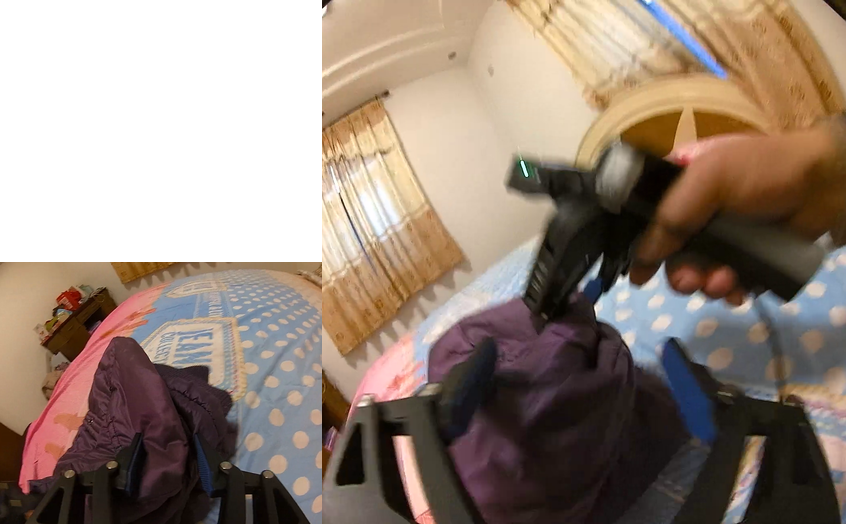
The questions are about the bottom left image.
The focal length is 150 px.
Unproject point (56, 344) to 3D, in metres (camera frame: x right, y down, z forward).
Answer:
(-1.296, -0.603, 1.387)

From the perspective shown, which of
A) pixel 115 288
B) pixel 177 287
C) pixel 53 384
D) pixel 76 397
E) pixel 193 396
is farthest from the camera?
pixel 115 288

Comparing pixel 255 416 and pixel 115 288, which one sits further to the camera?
pixel 115 288

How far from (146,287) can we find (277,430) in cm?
222.1

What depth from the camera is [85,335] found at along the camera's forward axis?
1.522 metres

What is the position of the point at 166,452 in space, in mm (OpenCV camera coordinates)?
(4, 41, 95)

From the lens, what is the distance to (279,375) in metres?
0.214

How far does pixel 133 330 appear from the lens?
1.874 feet

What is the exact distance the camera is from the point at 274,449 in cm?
15.8

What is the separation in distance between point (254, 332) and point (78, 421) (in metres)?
0.570

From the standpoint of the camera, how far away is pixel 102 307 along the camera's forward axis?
1698 mm

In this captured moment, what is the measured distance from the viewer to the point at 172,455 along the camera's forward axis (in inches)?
3.67

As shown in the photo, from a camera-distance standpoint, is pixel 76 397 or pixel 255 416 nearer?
pixel 255 416

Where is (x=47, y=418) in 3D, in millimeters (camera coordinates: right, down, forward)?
(-518, 111, 508)

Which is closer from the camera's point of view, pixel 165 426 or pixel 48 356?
pixel 165 426

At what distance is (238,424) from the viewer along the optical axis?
0.697 feet

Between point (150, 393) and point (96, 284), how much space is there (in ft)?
8.207

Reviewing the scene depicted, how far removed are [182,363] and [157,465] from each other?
28.7cm

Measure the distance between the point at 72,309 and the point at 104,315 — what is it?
1.668ft

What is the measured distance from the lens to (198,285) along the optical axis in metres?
0.657

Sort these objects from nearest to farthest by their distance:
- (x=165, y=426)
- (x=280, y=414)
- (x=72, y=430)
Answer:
(x=165, y=426), (x=280, y=414), (x=72, y=430)

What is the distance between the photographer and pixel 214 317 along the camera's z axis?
0.405 meters

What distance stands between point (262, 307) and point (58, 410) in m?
0.874
